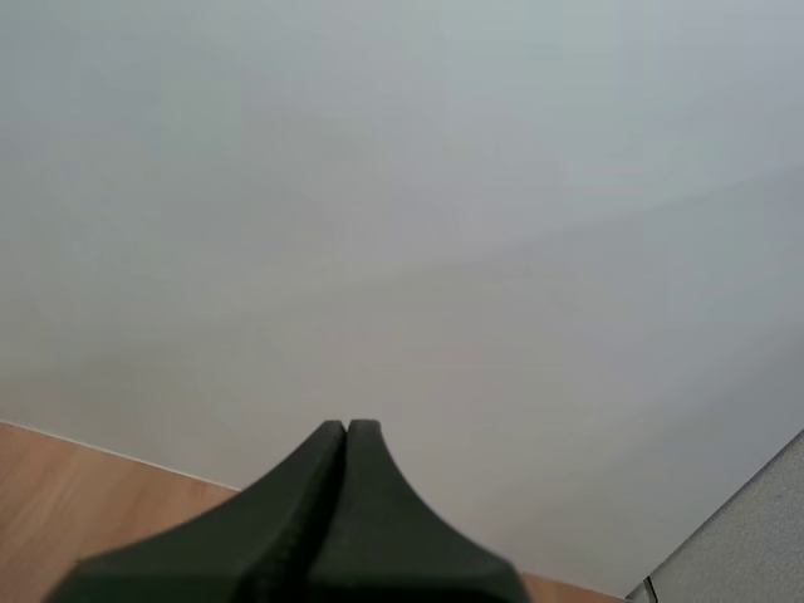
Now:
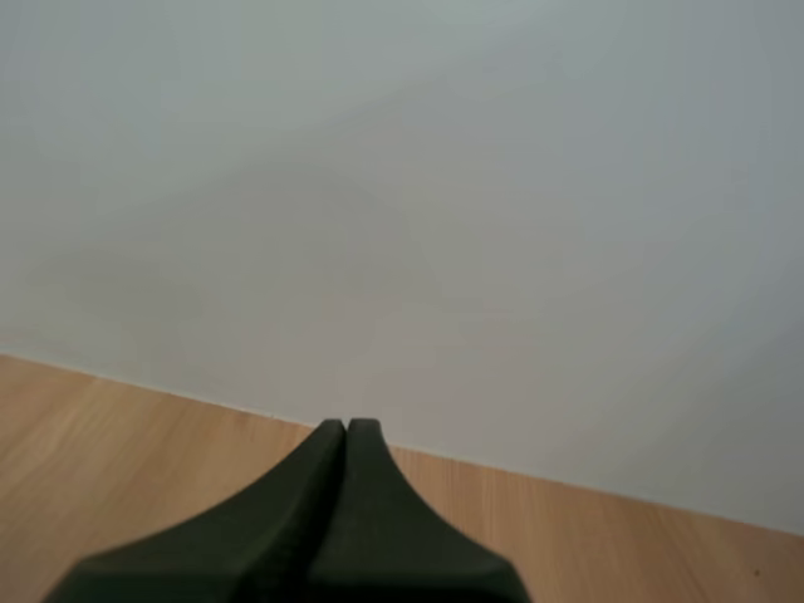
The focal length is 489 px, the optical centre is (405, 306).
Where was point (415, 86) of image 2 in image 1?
[339, 293]
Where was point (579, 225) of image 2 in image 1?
[457, 389]
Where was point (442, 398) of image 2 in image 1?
hidden
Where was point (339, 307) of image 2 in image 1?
[278, 420]
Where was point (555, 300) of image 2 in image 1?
[439, 433]
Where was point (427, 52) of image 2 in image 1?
[349, 274]
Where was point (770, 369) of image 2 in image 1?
[596, 489]
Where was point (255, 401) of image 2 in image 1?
[209, 474]
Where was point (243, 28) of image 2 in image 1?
[213, 243]
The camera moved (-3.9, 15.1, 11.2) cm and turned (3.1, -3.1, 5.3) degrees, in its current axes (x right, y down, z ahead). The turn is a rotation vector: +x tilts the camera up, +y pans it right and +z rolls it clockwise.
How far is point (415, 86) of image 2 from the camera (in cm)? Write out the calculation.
Same point in image 1: (339, 293)
Lens distortion: small
Corrected for the turn = (339, 293) rotated by (-3.1, 3.1, -5.3) degrees = (366, 324)
Disparity in y = 324 - 86 = 238 px
Pixels from centre = 324 - 306 = 18 px
Depth = (focal length * move down - pixels from centre * move ahead) / disparity = (489 * 15.1 - 18 * 11.2) / 238 = (7383.9 - 201.6) / 238 = 7182.3 / 238 = 30.2 cm
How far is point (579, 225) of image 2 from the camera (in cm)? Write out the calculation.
Same point in image 1: (457, 389)
Lens distortion: small
Corrected for the turn = (457, 389) rotated by (-3.1, 3.1, -5.3) degrees = (493, 411)
Disparity in y = 411 - 225 = 186 px
Pixels from centre = 411 - 306 = 105 px
Depth = (focal length * move down - pixels from centre * move ahead) / disparity = (489 * 15.1 - 105 * 11.2) / 186 = (7383.9 - 1176) / 186 = 6207.9 / 186 = 33.4 cm
